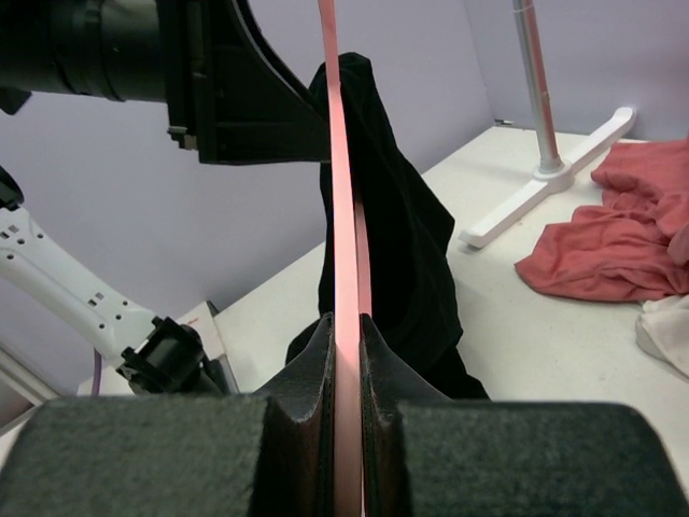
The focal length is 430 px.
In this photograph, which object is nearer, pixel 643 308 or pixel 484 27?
pixel 643 308

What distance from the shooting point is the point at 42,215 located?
0.648 metres

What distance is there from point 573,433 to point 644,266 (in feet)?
1.488

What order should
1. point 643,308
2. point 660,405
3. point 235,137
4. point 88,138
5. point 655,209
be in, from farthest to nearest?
1. point 88,138
2. point 655,209
3. point 643,308
4. point 660,405
5. point 235,137

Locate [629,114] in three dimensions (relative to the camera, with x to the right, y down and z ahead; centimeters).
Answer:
(44.1, -24.0, 66.8)

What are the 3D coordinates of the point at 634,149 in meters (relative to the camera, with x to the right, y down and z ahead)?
(0.417, -0.171, 0.619)

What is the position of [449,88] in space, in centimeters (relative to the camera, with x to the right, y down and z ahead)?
(20.3, -37.1, 88.6)

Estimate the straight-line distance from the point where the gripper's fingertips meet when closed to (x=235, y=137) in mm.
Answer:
152

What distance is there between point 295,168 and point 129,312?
16.86 inches

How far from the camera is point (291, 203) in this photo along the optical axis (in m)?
0.818

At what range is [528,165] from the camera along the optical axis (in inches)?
28.59

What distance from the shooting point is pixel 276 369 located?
58.4cm

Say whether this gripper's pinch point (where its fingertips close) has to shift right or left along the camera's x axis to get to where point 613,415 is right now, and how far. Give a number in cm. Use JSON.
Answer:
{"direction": "right", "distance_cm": 2.3}

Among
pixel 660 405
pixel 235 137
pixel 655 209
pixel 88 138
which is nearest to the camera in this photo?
pixel 235 137

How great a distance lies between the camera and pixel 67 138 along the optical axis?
0.628m

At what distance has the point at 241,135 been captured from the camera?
0.816ft

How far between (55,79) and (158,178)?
0.508 meters

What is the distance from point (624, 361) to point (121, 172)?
2.382 ft

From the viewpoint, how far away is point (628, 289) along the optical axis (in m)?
0.417

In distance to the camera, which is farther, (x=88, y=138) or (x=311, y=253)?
(x=311, y=253)

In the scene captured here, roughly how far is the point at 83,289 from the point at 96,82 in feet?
0.970

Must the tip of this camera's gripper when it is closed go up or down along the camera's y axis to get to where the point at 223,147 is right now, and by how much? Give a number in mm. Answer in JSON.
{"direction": "up", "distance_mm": 88}

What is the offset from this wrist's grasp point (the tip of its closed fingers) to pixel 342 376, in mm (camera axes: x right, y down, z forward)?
(-1, 10, -41)

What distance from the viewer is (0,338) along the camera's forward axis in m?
0.678

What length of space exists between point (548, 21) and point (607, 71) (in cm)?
13.5

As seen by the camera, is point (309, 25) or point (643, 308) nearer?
point (643, 308)

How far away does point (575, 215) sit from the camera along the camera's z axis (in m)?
0.531
